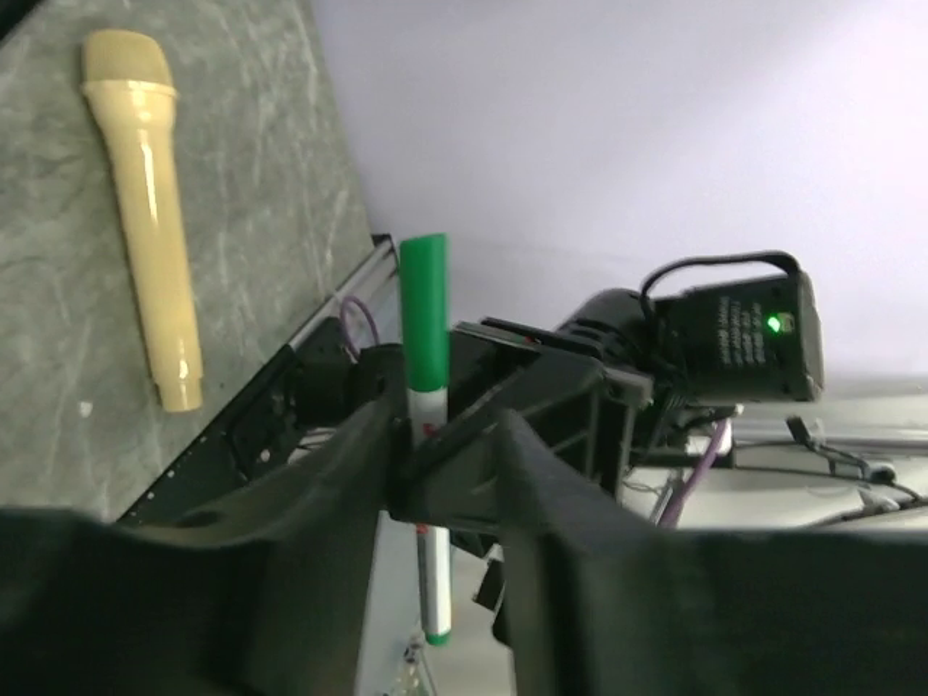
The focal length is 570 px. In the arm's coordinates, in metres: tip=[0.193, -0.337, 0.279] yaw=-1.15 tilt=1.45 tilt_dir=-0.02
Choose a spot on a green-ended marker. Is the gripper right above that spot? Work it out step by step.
Green-ended marker: pixel (424, 254)
Where the gripper would land: (432, 419)
Offset right in the picture: about -0.024 m
Offset up in the picture: about 0.036 m
Picture right, in the arm's axes = (cos(yaw), sin(yaw)) = (cos(-1.15), sin(-1.15)) = (0.408, -0.913)
Picture up, in the arm's axes = (-sin(yaw), cos(yaw)) = (0.913, 0.408)
Move = offset right * picture right + offset up * picture up = -0.024 * (0.408, -0.913) + 0.036 * (0.913, 0.408) = (0.023, 0.037) m
Target = tip + move = (0.193, -0.337) + (0.023, 0.037) = (0.216, -0.300) m
Length of the move = sqrt(0.023^2 + 0.037^2) = 0.044 m
Lined up (within 0.02 m)? 0.044 >= 0.02, so no
